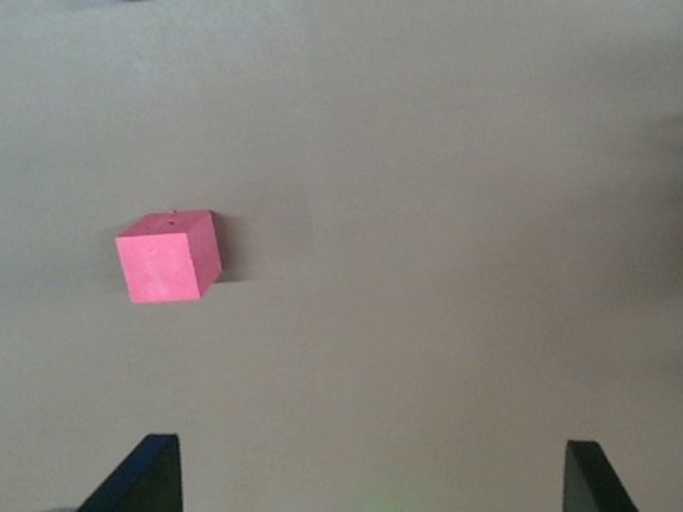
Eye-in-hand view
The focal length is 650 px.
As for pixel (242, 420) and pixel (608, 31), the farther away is pixel (242, 420).
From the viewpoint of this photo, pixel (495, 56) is 51.0 centimetres away.
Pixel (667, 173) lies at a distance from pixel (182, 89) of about 41.6 centimetres.
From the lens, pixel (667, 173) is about 52.4 centimetres away.
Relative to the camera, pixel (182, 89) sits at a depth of 55.6 centimetres.
